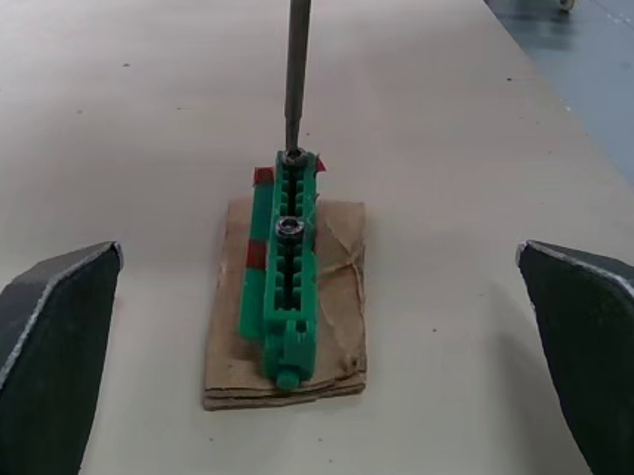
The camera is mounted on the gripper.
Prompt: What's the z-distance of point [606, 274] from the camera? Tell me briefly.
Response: The camera is separated from point [606, 274] by 3.2 inches.

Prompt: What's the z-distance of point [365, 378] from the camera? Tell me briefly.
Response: The camera is separated from point [365, 378] by 3.9 inches.

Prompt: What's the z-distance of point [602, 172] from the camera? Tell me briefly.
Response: The camera is separated from point [602, 172] by 5.6 inches.

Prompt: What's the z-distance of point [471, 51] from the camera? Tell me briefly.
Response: The camera is separated from point [471, 51] by 7.5 inches.

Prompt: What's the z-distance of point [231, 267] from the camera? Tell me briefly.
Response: The camera is separated from point [231, 267] by 4.5 inches.

